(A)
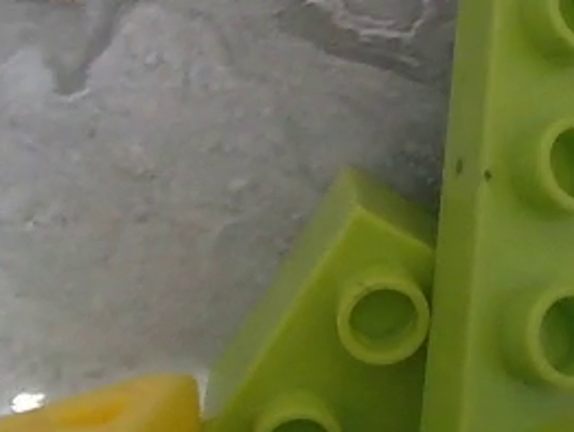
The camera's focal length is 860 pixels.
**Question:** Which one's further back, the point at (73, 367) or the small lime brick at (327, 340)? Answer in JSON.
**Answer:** {"estimate": "point at (73, 367)"}

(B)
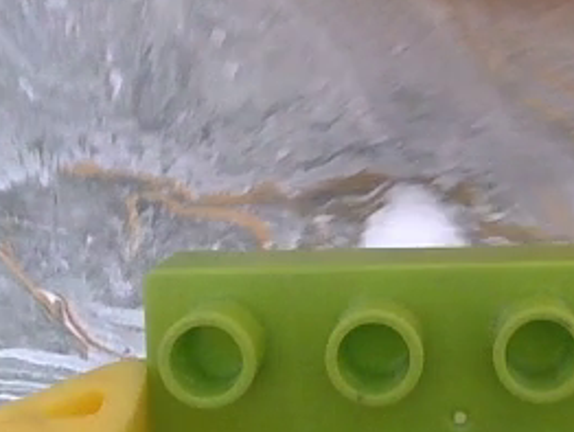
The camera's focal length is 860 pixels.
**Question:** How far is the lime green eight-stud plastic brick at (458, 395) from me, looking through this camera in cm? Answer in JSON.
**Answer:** {"estimate_cm": 8.4}

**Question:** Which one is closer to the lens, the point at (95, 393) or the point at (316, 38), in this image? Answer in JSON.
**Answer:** {"estimate": "point at (95, 393)"}

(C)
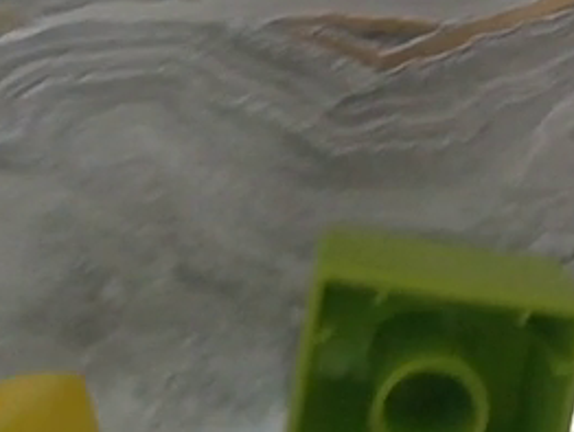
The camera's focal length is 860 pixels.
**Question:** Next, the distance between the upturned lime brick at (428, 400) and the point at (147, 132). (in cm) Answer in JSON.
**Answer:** {"estimate_cm": 4.9}

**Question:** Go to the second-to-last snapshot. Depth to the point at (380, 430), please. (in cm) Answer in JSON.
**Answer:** {"estimate_cm": 8.6}

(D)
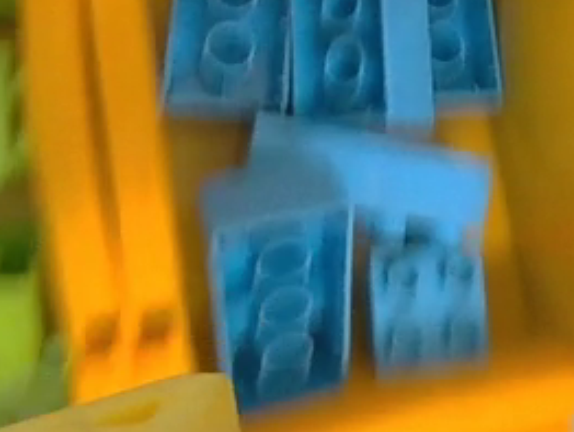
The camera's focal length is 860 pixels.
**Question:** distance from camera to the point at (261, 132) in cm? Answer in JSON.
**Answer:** {"estimate_cm": 21.4}

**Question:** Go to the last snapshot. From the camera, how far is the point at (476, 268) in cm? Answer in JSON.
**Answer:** {"estimate_cm": 23.4}

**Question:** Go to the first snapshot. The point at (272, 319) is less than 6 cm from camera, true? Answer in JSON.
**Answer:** {"estimate": false}

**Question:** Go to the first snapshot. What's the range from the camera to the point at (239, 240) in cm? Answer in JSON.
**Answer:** {"estimate_cm": 10.9}

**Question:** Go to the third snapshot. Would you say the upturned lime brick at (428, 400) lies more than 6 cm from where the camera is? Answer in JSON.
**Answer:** {"estimate": true}

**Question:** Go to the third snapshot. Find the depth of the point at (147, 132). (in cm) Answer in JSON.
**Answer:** {"estimate_cm": 11.6}

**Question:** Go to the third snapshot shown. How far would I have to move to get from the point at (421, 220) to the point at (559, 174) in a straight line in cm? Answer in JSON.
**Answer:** {"estimate_cm": 2.0}

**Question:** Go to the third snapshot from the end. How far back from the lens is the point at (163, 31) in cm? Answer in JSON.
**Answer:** {"estimate_cm": 17.0}

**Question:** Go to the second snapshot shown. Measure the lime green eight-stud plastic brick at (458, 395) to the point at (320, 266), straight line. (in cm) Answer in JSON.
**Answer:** {"estimate_cm": 1.8}

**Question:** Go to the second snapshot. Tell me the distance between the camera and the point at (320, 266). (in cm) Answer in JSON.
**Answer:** {"estimate_cm": 8.6}

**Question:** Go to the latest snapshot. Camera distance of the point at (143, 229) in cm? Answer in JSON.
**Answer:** {"estimate_cm": 16.8}

